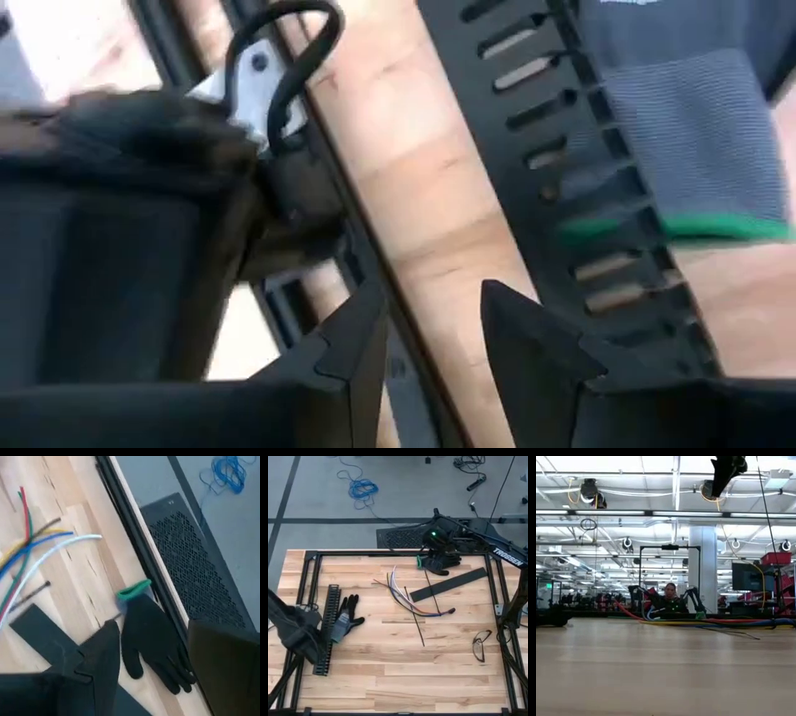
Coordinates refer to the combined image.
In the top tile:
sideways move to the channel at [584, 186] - 6.4 centimetres to the right
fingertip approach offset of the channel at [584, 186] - 6.2 centimetres
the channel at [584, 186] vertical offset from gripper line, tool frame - 1.6 centimetres up
